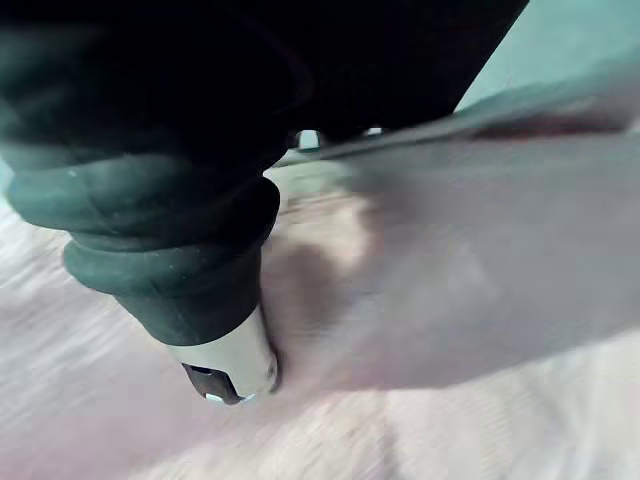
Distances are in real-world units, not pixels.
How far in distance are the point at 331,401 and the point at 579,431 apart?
15.4cm

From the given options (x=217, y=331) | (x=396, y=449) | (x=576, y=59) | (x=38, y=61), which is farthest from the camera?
(x=576, y=59)

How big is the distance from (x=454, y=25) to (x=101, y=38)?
2.76 inches

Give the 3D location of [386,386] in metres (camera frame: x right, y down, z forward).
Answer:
(0.038, 0.069, 0.154)

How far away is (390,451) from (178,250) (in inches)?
6.02

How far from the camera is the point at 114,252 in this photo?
60mm

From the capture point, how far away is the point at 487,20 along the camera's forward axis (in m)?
0.069

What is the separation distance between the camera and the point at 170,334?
7.0cm

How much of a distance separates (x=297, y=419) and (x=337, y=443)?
0.079ft

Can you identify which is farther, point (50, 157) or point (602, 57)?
point (602, 57)

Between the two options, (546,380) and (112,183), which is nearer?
(112,183)

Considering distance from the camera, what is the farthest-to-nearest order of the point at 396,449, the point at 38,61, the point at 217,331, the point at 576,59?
the point at 576,59, the point at 396,449, the point at 217,331, the point at 38,61

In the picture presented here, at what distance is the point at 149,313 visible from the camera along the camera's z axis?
6.5 centimetres

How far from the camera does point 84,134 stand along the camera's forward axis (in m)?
0.042

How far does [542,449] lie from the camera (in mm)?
169

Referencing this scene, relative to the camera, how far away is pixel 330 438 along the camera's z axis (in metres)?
0.148

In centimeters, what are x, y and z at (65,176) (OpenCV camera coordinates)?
(-3.8, -1.1, 4.6)

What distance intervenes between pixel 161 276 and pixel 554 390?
8.49 inches

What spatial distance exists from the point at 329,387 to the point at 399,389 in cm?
3.7

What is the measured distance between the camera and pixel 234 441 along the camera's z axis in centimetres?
13.9

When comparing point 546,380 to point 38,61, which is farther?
point 546,380

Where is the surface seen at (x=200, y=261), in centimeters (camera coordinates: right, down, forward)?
(-2.2, 0.2, 6.1)

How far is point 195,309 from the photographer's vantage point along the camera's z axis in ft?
0.214
